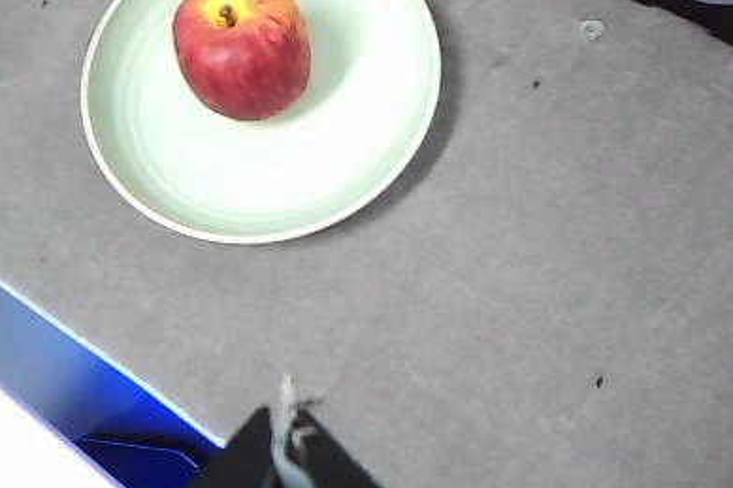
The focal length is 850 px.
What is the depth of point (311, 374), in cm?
43.3
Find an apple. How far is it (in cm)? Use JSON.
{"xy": [242, 42], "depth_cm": 41.9}
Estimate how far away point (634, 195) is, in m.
0.439
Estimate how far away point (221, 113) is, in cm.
45.9
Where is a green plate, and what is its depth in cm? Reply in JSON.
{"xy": [217, 178], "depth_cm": 46.7}
